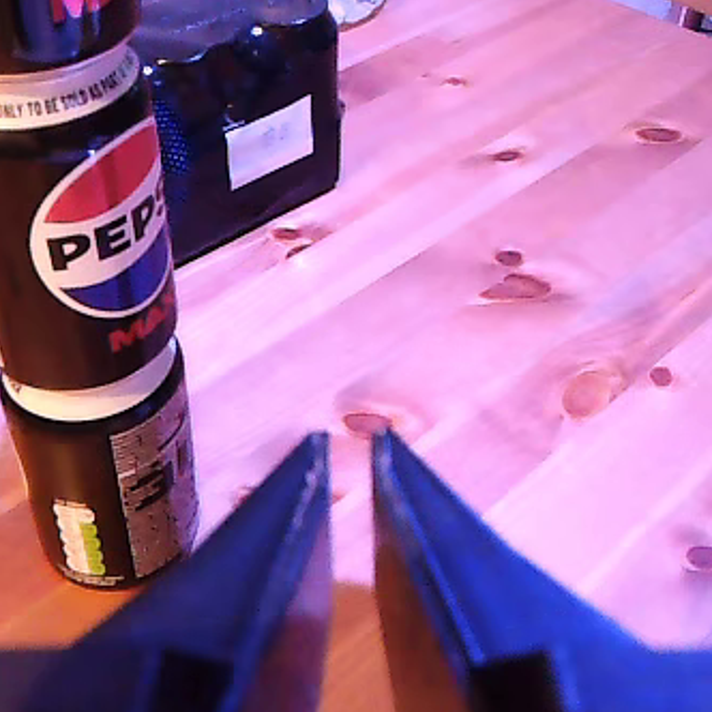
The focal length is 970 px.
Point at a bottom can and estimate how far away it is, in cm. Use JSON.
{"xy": [104, 453], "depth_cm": 33.3}
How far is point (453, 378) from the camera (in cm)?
48.2
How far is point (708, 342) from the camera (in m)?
0.50
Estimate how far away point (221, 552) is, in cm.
9.7
